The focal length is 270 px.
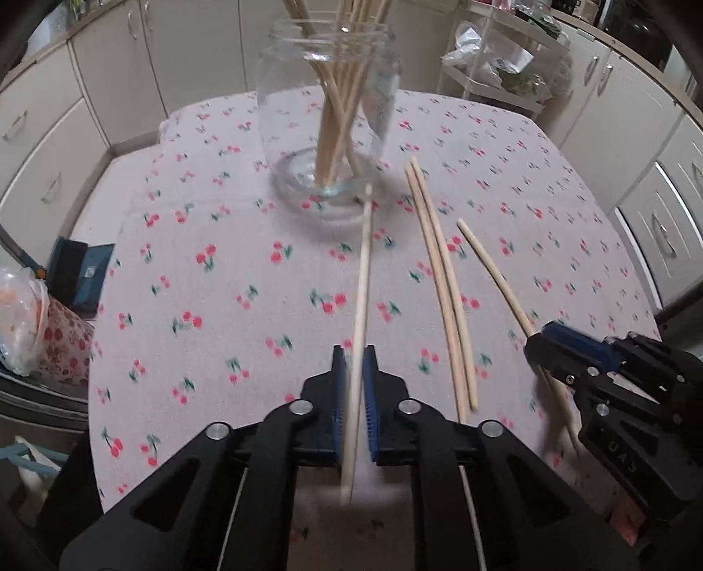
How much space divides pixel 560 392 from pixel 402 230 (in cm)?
15.6

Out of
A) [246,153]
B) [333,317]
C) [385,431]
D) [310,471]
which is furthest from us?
[246,153]

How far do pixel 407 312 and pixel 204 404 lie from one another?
0.118 meters

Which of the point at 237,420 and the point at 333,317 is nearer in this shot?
the point at 237,420

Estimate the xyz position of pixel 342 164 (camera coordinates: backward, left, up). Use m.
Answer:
(-0.162, 0.004, 0.078)

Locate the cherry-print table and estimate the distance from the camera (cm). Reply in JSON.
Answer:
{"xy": [211, 211], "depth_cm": 16.4}

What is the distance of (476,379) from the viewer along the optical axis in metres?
0.130

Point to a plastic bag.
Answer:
(22, 316)

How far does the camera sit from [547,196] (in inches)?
8.41

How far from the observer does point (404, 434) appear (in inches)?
2.67

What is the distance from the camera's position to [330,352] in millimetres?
131

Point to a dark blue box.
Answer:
(84, 275)

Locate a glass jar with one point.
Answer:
(330, 110)

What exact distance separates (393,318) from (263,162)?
6.13 inches

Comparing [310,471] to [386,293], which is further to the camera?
[386,293]

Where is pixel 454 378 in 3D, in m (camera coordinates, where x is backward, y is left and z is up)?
(-0.130, -0.055, -0.049)

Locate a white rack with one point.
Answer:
(497, 57)

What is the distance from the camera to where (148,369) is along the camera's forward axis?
11.3 cm

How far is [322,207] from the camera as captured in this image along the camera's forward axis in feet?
0.571

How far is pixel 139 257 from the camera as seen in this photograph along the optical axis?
0.466 ft

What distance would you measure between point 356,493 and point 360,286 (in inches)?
4.33

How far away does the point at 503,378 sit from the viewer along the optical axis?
0.130 meters
